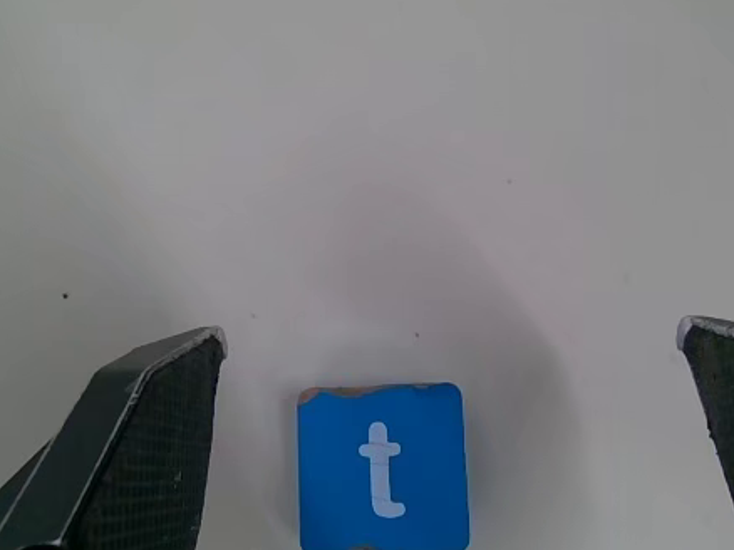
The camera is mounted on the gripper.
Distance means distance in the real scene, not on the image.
Point (193, 401) lies at a distance from point (208, 344) of about 1.0 cm.
Point (279, 364) appears at a camera distance of 12.8 cm.
Point (193, 401) appears at a camera distance of 8.8 cm.
The camera depth at point (408, 195) is 13.5 cm.
